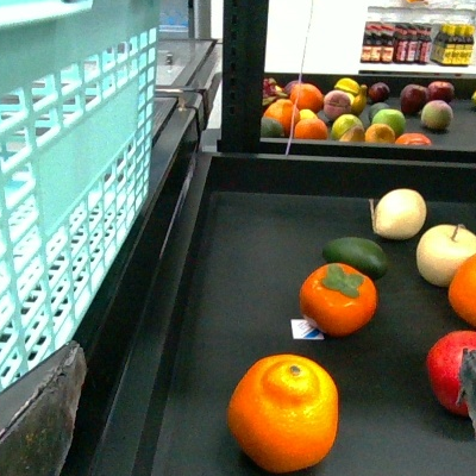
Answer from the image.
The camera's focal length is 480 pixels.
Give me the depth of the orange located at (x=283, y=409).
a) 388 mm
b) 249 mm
a)
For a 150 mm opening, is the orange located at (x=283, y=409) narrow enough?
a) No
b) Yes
b)
